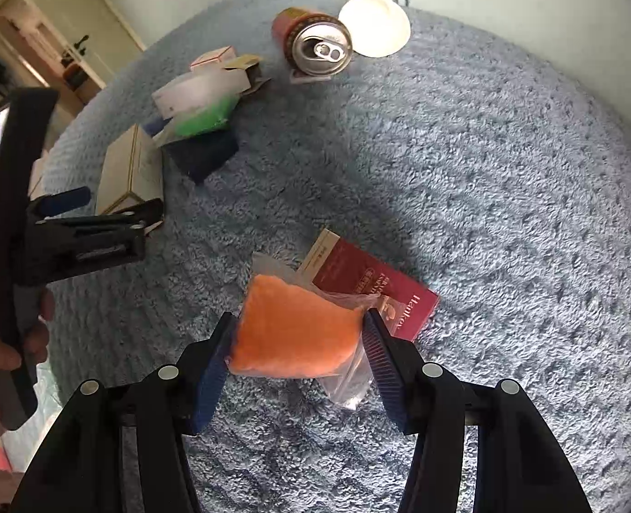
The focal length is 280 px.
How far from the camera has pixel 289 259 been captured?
0.577 ft

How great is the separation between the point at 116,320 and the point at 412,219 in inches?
9.76

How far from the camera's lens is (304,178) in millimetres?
197

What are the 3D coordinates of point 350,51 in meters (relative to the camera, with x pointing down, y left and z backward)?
(-0.181, -0.033, -0.199)

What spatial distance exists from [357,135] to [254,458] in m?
0.236

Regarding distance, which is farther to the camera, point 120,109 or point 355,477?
point 120,109

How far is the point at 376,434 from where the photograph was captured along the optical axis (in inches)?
4.98

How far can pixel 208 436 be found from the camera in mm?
144

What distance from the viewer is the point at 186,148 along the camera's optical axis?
0.723 feet

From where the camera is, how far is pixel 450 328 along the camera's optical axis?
13.8 cm

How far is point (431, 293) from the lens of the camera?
12.0 cm

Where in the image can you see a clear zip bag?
[295, 334]

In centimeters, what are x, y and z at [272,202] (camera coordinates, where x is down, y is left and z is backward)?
(-3.8, 3.0, -19.5)

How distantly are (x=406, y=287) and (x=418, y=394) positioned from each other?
0.060 metres

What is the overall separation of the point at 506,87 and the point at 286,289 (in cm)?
27.8

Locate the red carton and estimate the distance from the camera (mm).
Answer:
(368, 288), 128 mm

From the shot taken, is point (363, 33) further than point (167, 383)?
Yes

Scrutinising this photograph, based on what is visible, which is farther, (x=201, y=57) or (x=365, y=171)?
(x=201, y=57)

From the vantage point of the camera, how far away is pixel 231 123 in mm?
246
